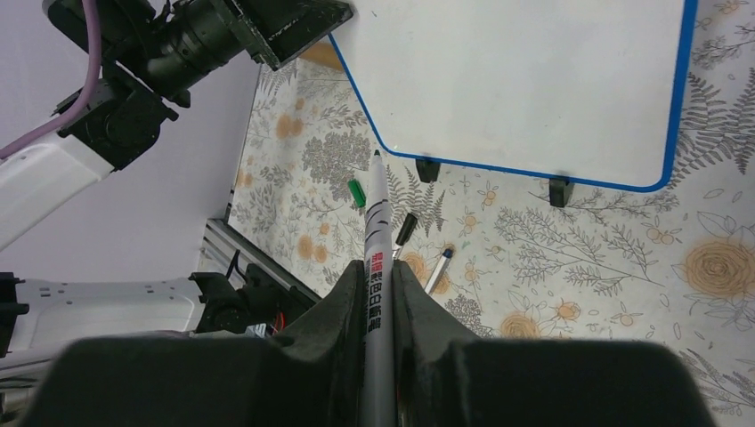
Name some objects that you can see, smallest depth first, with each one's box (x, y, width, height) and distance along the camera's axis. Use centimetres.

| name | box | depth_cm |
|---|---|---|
| whiteboard with blue frame | [331, 0, 366, 191] | 27.4 |
| black marker cap | [395, 214, 23, 32] | 47.6 |
| green marker cap | [348, 180, 18, 27] | 54.2 |

